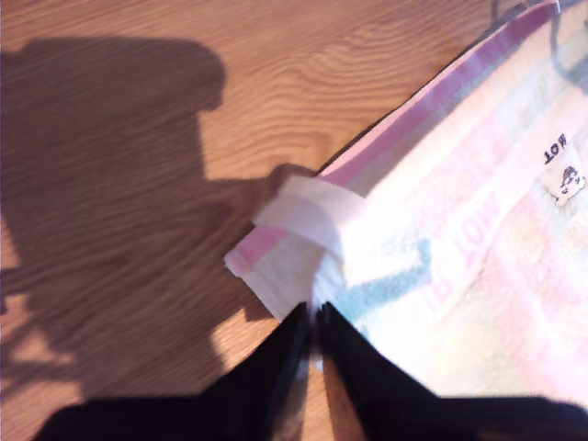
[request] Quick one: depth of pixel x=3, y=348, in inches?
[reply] 6.9 inches
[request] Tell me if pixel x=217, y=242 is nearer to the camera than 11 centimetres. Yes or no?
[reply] no
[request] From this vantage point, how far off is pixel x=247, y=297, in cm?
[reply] 20.0 centimetres
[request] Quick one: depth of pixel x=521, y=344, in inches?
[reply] 7.9 inches
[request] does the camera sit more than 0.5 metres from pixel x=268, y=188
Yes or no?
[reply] no
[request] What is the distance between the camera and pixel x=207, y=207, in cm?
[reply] 19.7 centimetres
